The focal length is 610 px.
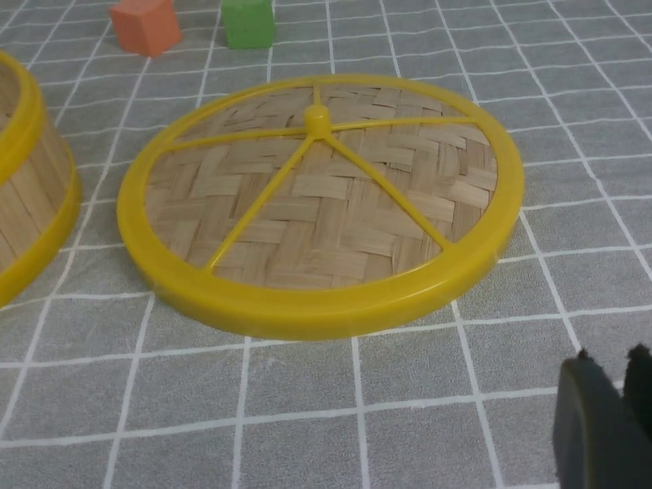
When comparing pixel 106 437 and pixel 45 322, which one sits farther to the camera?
pixel 45 322

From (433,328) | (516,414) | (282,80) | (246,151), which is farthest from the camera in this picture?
(282,80)

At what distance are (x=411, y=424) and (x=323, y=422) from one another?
0.04 meters

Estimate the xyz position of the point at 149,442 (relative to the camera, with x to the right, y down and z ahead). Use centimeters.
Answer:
(-7.1, 8.0, 25.2)

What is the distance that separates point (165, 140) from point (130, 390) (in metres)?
0.17

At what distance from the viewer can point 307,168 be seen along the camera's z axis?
329 mm

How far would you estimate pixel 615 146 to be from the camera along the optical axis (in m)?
0.38

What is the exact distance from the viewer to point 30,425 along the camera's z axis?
26.3 centimetres

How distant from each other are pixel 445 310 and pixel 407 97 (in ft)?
0.55

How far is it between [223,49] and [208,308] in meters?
0.32

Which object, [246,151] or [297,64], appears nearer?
[246,151]

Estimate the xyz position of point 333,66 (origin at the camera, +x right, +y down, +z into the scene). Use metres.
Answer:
(0.006, -0.141, 0.491)

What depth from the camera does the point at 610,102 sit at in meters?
0.42

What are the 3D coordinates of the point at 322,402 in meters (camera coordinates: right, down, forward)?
(-0.001, 0.066, 0.258)

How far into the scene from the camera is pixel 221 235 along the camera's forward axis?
0.31 meters

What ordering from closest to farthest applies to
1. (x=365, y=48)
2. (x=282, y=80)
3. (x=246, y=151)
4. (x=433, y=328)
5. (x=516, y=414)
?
(x=516, y=414) → (x=433, y=328) → (x=246, y=151) → (x=282, y=80) → (x=365, y=48)

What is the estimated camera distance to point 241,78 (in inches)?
19.22

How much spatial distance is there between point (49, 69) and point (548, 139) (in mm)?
402

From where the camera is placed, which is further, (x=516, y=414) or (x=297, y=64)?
(x=297, y=64)

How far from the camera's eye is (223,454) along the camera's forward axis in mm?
244

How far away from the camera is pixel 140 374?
0.28m

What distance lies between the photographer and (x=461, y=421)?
0.801ft

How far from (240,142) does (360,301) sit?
5.33 inches
